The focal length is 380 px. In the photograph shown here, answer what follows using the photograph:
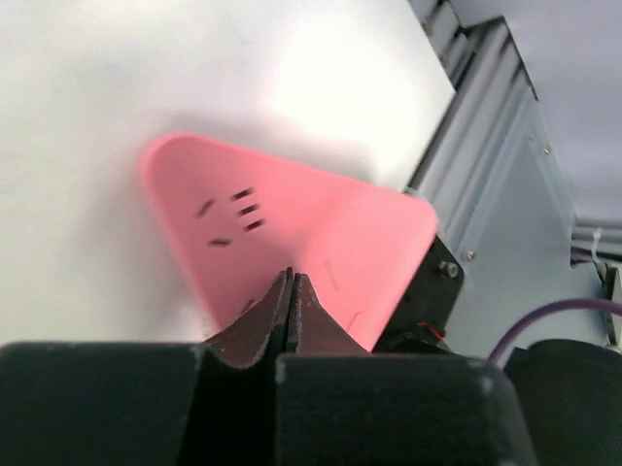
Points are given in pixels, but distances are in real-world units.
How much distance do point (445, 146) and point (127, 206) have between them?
214 millimetres

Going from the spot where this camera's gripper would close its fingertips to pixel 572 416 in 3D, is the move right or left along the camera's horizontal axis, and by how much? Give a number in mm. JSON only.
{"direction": "right", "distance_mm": 103}

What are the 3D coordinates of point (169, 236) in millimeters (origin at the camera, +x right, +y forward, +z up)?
(-52, 142, 0)

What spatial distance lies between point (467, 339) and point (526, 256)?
122 millimetres

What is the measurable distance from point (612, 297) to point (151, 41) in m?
0.677

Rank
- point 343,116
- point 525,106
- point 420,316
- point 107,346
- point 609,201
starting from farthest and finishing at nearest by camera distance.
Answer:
point 609,201
point 525,106
point 420,316
point 343,116
point 107,346

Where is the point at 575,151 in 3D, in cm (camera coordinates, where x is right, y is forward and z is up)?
(26.7, 37.7, 8.4)

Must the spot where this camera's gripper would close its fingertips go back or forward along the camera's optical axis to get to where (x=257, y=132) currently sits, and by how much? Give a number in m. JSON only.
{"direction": "forward", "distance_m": 0.028}

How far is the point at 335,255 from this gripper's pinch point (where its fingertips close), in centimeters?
2.3

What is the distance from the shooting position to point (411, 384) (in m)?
0.032

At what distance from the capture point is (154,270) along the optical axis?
154 mm

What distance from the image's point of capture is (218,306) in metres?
0.143

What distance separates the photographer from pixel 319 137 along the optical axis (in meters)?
0.200

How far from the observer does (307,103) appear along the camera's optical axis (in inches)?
7.63

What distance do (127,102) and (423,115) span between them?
0.186m

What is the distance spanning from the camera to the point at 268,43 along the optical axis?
6.95 inches

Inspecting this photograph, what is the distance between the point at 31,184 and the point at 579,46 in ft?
1.207

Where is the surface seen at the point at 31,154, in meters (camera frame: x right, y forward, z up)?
(-0.092, 0.125, 0.027)

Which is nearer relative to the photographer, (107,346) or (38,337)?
(107,346)

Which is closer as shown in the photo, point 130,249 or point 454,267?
point 130,249

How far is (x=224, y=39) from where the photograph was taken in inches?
6.41

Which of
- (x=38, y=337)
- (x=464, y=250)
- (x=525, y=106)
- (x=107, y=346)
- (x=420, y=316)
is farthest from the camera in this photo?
(x=525, y=106)

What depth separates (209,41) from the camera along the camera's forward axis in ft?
0.522

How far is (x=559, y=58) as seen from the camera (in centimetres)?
30.7

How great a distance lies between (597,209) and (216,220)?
1.520ft

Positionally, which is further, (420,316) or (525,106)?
(525,106)

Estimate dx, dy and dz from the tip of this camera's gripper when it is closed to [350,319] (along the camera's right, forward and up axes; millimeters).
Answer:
(24, 16, -19)
